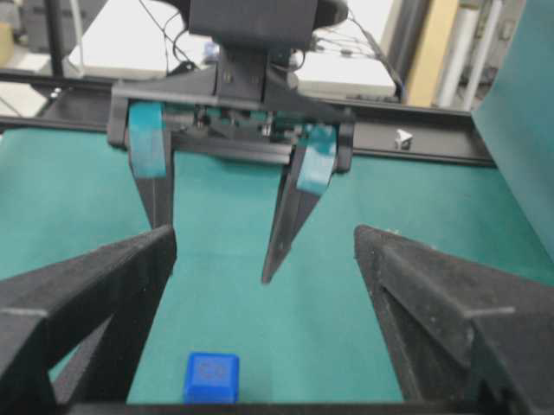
| the black frame rail at (415, 143) distance to camera | 0.84 m |
| the block at (212, 377) z distance from camera | 0.40 m |
| the spot at pixel (325, 389) observed depth | 0.47 m |
